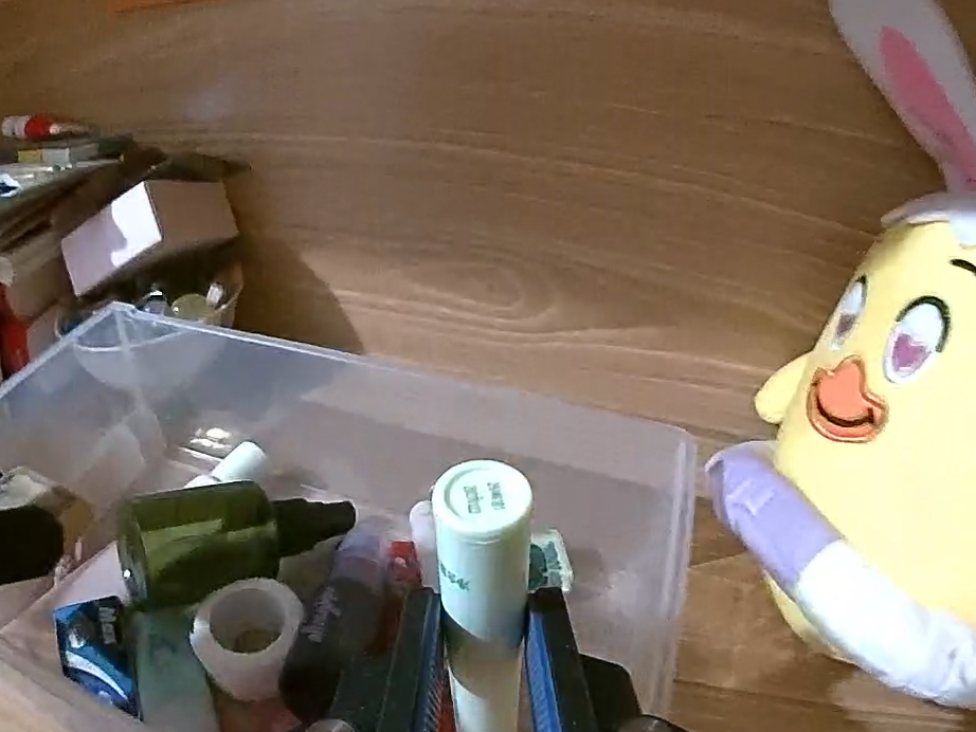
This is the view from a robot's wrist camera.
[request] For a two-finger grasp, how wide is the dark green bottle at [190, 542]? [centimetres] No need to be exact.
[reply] 3cm.
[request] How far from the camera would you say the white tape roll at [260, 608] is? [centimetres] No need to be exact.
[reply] 21cm.
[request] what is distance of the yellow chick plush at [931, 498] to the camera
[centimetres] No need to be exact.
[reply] 16cm.
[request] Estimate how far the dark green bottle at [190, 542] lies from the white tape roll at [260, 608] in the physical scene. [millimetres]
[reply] 33mm.
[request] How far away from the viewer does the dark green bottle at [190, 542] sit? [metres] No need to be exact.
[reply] 0.21m.
